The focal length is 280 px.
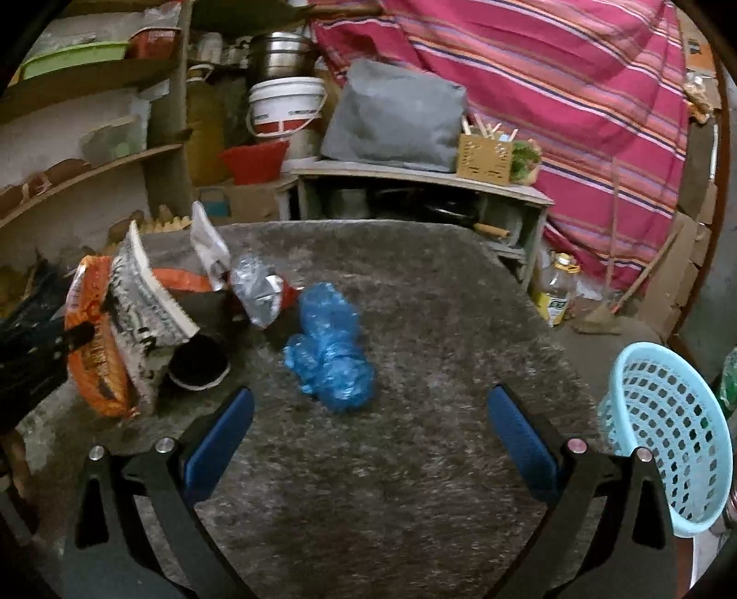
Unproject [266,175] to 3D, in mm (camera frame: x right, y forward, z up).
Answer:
(-321, 781, 397)

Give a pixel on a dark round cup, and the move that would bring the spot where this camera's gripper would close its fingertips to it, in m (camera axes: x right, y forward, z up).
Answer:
[198,364], offset (-0.135, 0.061, -0.012)

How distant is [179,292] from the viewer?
0.735 ft

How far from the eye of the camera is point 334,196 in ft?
2.930

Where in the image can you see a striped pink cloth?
[576,92]

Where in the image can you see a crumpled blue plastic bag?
[330, 360]

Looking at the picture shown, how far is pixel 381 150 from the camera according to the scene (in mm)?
796

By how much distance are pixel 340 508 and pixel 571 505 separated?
0.417 feet

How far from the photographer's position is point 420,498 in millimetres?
133

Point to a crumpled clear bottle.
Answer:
(258,290)

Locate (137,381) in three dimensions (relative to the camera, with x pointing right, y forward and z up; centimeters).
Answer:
(-16.9, 14.9, -5.7)

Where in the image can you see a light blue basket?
[668,443]

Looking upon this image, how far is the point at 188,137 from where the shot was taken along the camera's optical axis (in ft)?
2.040

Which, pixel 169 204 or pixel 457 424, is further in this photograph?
pixel 169 204

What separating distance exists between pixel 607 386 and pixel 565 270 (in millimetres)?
485

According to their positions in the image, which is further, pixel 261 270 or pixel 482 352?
pixel 482 352

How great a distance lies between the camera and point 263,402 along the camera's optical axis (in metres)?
0.186

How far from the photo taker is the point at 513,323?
10.31 inches

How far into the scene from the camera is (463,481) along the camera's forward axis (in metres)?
0.139

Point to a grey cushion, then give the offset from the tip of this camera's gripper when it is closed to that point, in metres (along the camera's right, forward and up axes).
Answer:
(392,115), offset (0.065, 0.578, 0.589)

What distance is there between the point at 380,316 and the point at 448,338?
6.8 centimetres

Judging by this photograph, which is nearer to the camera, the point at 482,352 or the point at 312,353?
the point at 312,353

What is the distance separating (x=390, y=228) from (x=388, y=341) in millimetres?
265
